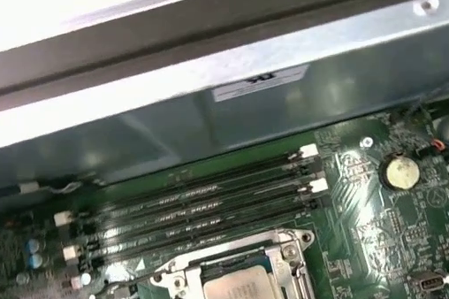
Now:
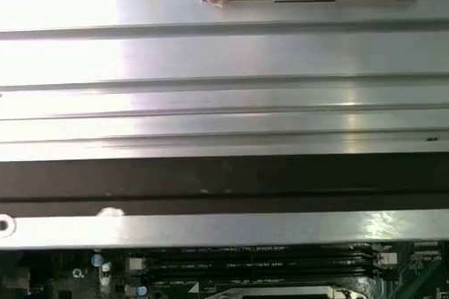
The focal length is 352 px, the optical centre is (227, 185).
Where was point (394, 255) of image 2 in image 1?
[323, 180]
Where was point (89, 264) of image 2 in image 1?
[31, 268]
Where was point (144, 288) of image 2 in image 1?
[87, 276]
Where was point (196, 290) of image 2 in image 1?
[142, 267]
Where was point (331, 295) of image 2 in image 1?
[275, 239]
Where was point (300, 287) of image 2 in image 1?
[244, 239]
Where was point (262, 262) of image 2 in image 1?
[200, 222]
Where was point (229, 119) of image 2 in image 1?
hidden
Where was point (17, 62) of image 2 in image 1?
out of view
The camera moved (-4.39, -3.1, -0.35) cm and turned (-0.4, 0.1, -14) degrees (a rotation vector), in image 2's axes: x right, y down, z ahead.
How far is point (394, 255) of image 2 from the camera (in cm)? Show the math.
Match in image 1: (323, 180)
Lens distortion: small
Without the rotation = (323, 180) rotated by (0.4, -0.1, 14) degrees = (321, 201)
Parallax in x = 321 − 394 = -73 px
Pixels from centre = 321 − 227 = 94 px
Depth = (focal length × move right − pixels from centre × move ahead) / parallax = (352 × (-4.39) − 94 × (-0.35)) / (-73) = (-1545.28 − (-32.9)) / (-73) = -1512.38 / (-73) = 20.7 cm
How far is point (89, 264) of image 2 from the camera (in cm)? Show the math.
Match in image 1: (31, 268)
Lens distortion: small
Without the rotation = (31, 268) rotated by (0.4, -0.1, 14) degrees = (16, 216)
Parallax in x = 16 − 89 = -73 px
Pixels from centre = 16 − 227 = -211 px
Depth = (focal length × move right − pixels from centre × move ahead) / parallax = (352 × (-4.39) − (-211) × (-0.35)) / (-73) = (-1545.28 − 73.85) / (-73) = -1619.13 / (-73) = 22.2 cm
